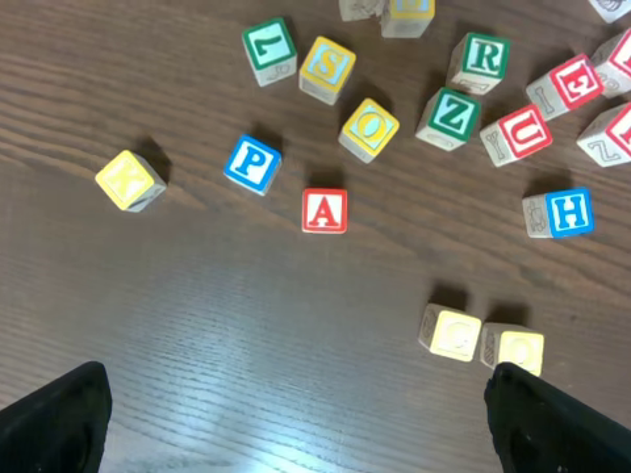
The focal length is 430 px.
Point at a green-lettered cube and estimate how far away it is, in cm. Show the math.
Location: (451, 113)
Edge pixels: (438, 146), (459, 93)
Span in the image = √((459 − 438)² + (146 − 93)²) = 57 px
Real span ≈ 3.7 cm
Distance = focal length × real span / span in the image = 430 × 3.7 / 57 = 27.9 cm
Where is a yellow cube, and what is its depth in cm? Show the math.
Location: (129, 181)
Edge pixels: (111, 199), (149, 165)
Span in the image = √((149 − 111)² + (199 − 165)²) = 51 px
Real span ≈ 3.4 cm
Distance = focal length × real span / span in the image = 430 × 3.4 / 51 = 28.7 cm
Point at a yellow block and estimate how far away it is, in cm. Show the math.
Location: (456, 327)
Edge pixels: (450, 356), (462, 314)
Span in the image = √((462 − 450)² + (356 − 314)²) = 44 px
Real span ≈ 3.0 cm
Distance = focal length × real span / span in the image = 430 × 3.0 / 44 = 29.3 cm
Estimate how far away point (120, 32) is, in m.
0.317
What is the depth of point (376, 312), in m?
0.318
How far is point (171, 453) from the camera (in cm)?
31.8
